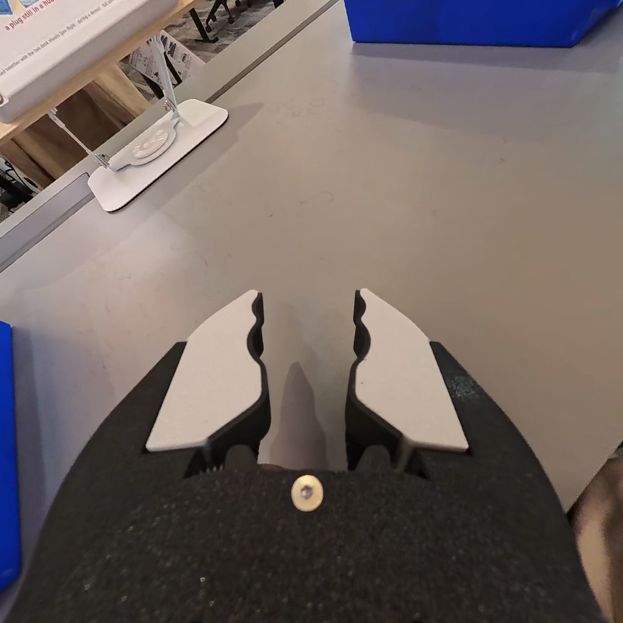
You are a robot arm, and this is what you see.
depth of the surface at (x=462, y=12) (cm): 25.8
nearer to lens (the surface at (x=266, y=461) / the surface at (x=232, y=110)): surface at (x=266, y=461)
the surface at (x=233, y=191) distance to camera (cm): 29.2
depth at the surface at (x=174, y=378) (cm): 7.7
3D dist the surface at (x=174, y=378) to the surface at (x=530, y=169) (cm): 25.5
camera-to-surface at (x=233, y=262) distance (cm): 23.8
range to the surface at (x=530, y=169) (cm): 18.6
